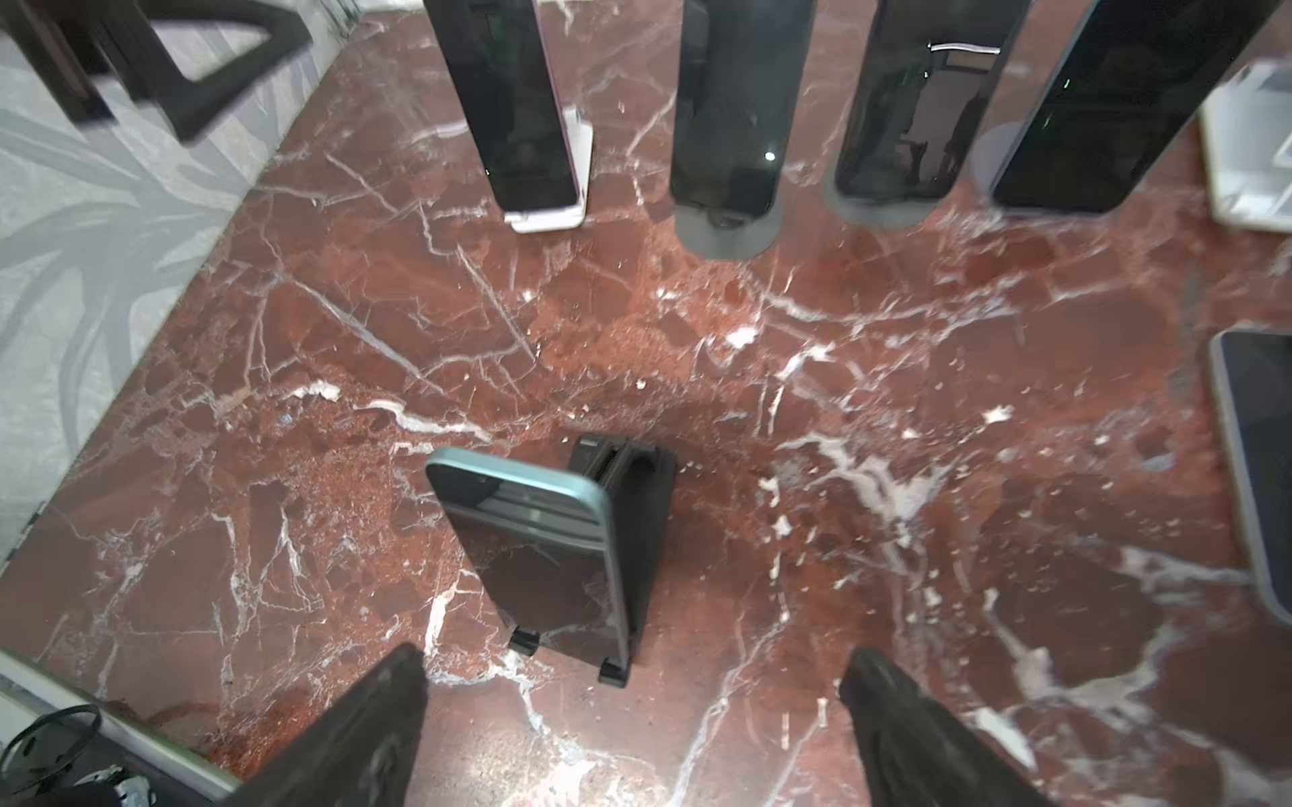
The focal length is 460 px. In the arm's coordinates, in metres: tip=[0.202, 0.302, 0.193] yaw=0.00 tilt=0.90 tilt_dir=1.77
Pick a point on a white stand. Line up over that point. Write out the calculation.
White stand: pixel (562, 216)
Spot straight below the gripper: (702, 634)
Offset right in the image ≈ -0.092 m
Offset up in the image ≈ 0.295 m
Image right, in the arm's axes = (cos(yaw), sin(yaw)) = (cos(0.00), sin(0.00)) = (1.000, 0.000)
Image up, in the arm's axes = (-sin(yaw), cos(yaw)) = (0.000, 1.000)
Move = offset right × image right + offset up × image up = -0.092 × (1.000, 0.000) + 0.295 × (0.000, 1.000) = (-0.092, 0.295) m
Goal = tip + move = (0.202, 0.302) + (-0.092, 0.295) = (0.110, 0.597) m
Length of the move = √((-0.092)² + 0.295²) = 0.309 m
Lined up to begin with (within 0.02 m)? 0.309 ≥ 0.02, so no
